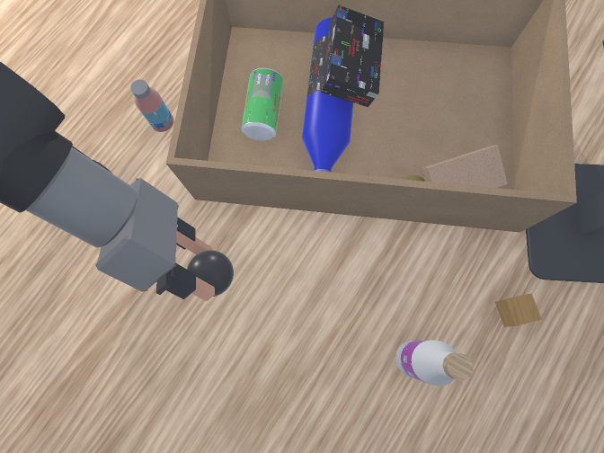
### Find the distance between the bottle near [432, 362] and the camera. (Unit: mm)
553

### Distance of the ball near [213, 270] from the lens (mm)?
490

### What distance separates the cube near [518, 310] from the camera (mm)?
697

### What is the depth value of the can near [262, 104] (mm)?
777

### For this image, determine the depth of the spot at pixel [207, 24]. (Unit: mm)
734

